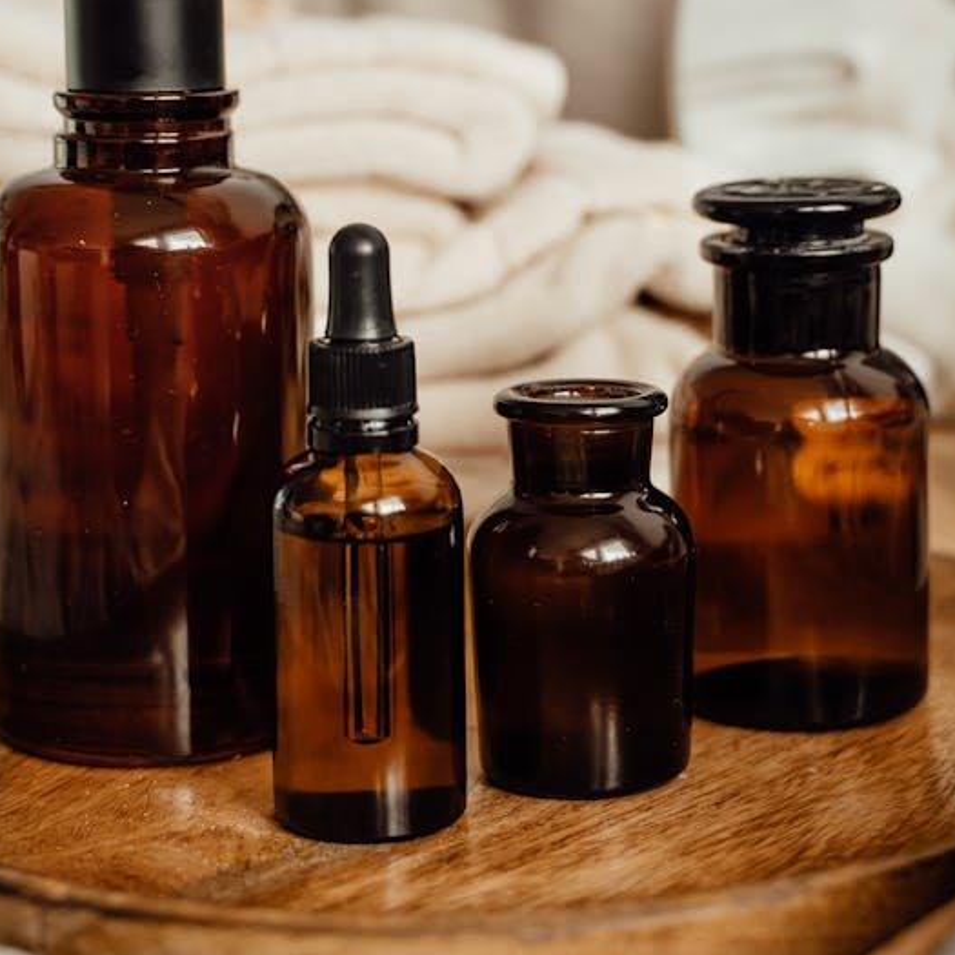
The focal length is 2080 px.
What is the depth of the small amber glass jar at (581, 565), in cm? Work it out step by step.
Opposite edges: (581, 379), (581, 801)
True size ≈ 9.8 cm
Size in the image = 801 − 379 = 422 px
Depth = focal length × true size ÷ size in the image = 2080 × 9.8 ÷ 422 = 48.3 cm
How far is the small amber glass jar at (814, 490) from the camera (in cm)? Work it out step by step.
Opposite edges: (803, 177), (803, 733)
True size ≈ 14.3 cm
Size in the image = 733 − 177 = 556 px
Depth = focal length × true size ÷ size in the image = 2080 × 14.3 ÷ 556 = 53.5 cm
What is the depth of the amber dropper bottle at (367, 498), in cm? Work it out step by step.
Opposite edges: (370, 228), (367, 845)
True size ≈ 13.9 cm
Size in the image = √((370 − 367)² + (845 − 228)²) = 617 px
Depth = focal length × true size ÷ size in the image = 2080 × 13.9 ÷ 617 = 46.9 cm
